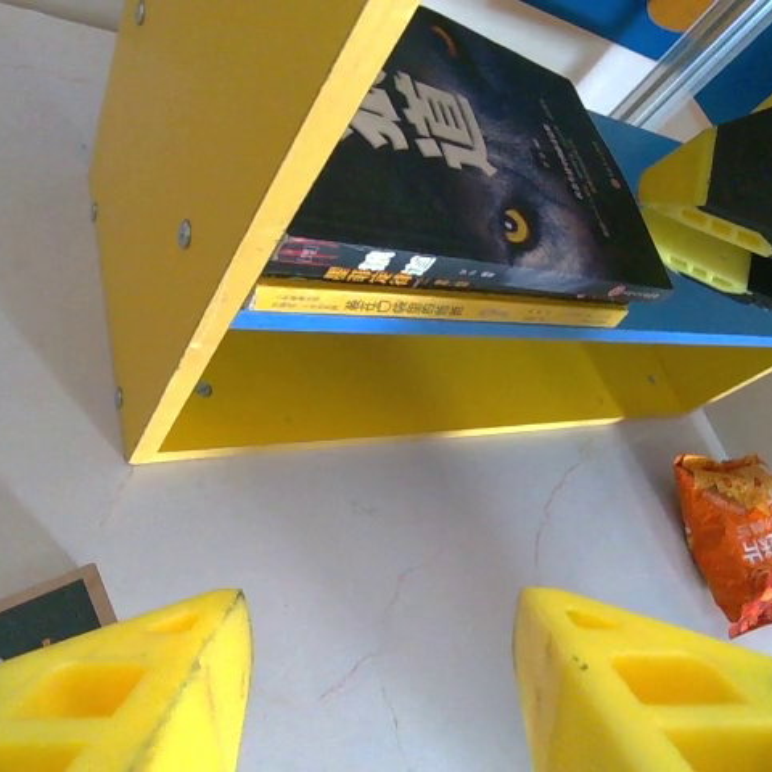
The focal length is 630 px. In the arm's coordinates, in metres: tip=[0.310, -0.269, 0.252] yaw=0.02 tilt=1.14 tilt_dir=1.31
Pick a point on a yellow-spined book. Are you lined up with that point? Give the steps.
Yellow-spined book: at (280, 296)
Spot straight below the gripper: (97, 755)
Offset right in the image: about 0.005 m
Offset up in the image: about 0.129 m
Image right, in the arm's axes = (cos(yaw), sin(yaw)) = (cos(0.02), sin(0.02)) = (1.000, 0.020)
Image up, in the arm's axes = (-sin(yaw), cos(yaw)) = (-0.020, 1.000)
Move = offset right * image right + offset up * image up = 0.005 * (1.000, 0.020) + 0.129 * (-0.020, 1.000) = (0.002, 0.129) m
Goal = tip + move = (0.310, -0.269) + (0.002, 0.129) = (0.312, -0.140) m
Length of the move = sqrt(0.002^2 + 0.129^2) = 0.129 m
Lined up (within 0.02 m)? 0.129 >= 0.02, so no
